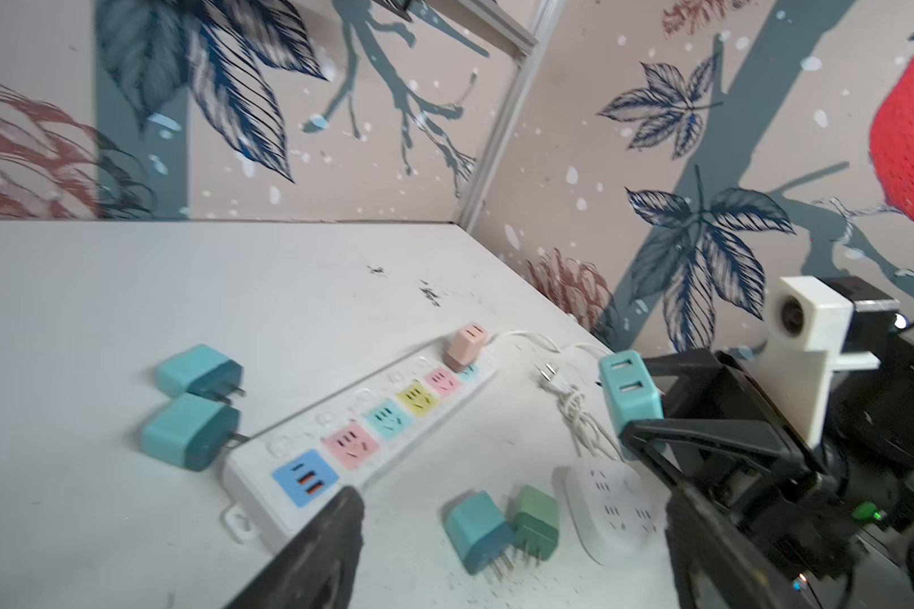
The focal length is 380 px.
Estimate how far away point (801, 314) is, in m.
0.20
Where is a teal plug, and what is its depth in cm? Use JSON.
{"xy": [186, 437], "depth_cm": 27.1}
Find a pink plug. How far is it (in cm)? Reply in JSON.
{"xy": [468, 343], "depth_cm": 43.5}
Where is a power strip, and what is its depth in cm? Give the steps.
Position in the image: (329, 449)
Opposite edges: (243, 509), (442, 363)
Apparent span = sqrt((442 - 243)^2 + (509 - 363)^2) = 247 px
Real span: about 21.8 cm
Depth = focal length * real span / apparent span = 380 * 21.8 / 247 = 33.5 cm
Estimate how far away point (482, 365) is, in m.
0.49
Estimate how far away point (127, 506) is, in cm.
24.9
